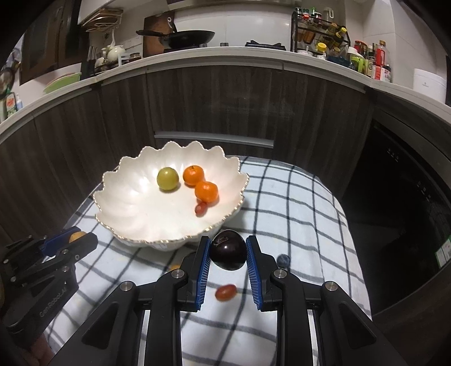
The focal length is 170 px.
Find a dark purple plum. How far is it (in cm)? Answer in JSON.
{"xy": [227, 250], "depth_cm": 10.5}
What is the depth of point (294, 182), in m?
0.390
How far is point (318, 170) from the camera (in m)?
0.733
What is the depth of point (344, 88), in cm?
46.8
